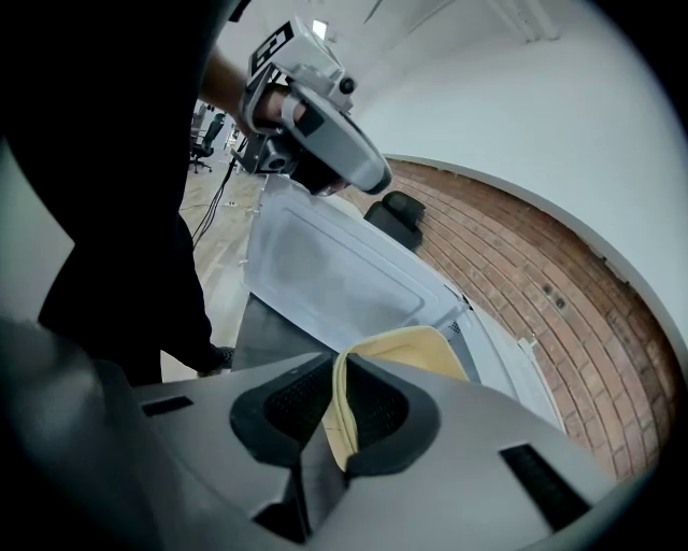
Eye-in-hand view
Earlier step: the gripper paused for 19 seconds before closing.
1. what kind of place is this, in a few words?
indoor room with a brick wall
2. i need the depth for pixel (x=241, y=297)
In camera coordinates, pixel (x=241, y=297) has a depth of 103.1 cm.
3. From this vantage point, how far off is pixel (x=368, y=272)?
The distance from the camera to pixel (x=368, y=272) is 23.1 cm.
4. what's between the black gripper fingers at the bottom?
The rim of a yellow container is between the black gripper fingers.
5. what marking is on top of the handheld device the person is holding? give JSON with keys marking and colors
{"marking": "square fiducial-style tag", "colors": ["black", "white"]}
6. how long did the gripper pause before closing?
It paused for 19 seconds.
